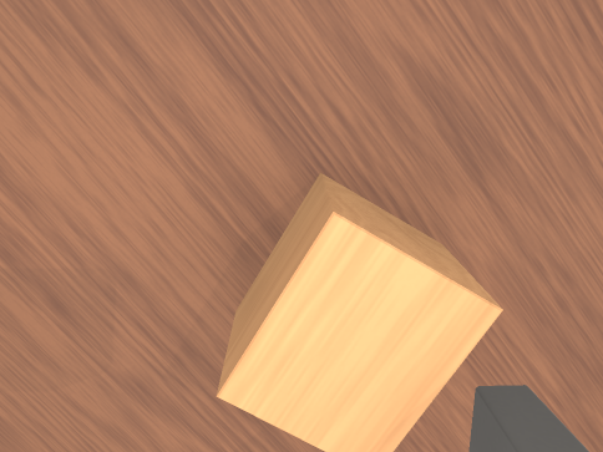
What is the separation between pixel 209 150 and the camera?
0.122 metres

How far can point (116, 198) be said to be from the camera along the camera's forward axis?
125mm

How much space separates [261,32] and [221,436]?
105mm

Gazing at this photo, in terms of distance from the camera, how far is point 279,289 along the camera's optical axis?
0.094 metres

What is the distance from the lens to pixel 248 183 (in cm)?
12.4

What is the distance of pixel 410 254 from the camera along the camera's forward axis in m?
0.091

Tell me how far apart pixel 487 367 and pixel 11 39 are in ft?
0.459

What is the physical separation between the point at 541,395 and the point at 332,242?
0.295 ft

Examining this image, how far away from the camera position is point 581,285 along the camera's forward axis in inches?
5.24

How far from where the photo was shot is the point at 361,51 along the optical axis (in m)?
0.117

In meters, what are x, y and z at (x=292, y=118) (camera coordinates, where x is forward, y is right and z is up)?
(0.121, -0.002, 0.025)

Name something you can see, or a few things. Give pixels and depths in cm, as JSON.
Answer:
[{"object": "block", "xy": [351, 328], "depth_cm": 9.3}]

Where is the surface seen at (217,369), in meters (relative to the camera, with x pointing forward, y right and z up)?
(0.137, -0.022, -0.038)

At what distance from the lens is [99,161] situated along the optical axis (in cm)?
12.2
